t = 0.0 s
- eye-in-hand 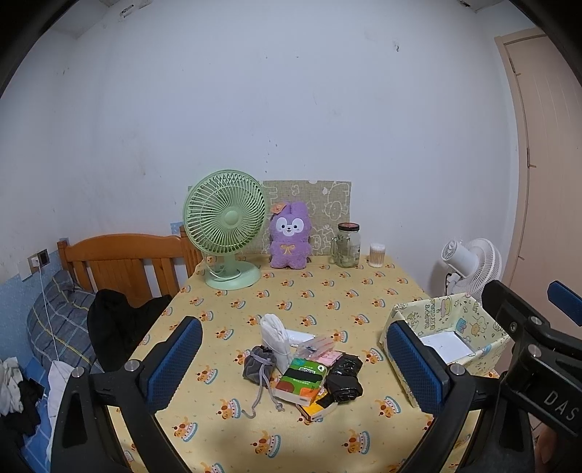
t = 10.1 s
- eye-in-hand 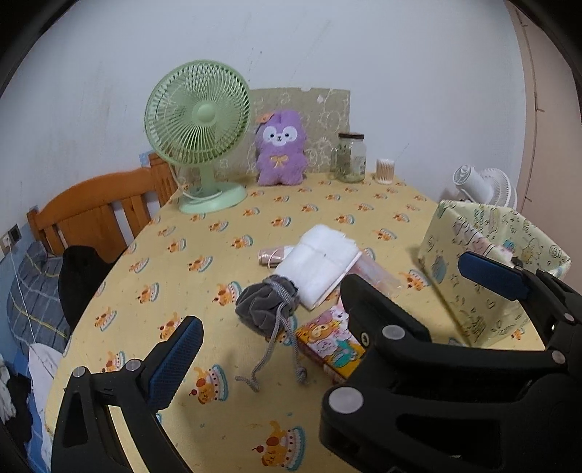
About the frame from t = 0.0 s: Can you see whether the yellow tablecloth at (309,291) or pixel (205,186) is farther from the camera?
the yellow tablecloth at (309,291)
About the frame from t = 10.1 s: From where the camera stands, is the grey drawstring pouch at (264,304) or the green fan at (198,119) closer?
the grey drawstring pouch
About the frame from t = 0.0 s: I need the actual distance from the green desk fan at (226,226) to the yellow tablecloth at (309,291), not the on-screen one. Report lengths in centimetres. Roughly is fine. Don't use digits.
twenty-eight centimetres
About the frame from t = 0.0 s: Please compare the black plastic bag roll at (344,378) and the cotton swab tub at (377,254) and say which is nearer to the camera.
the black plastic bag roll
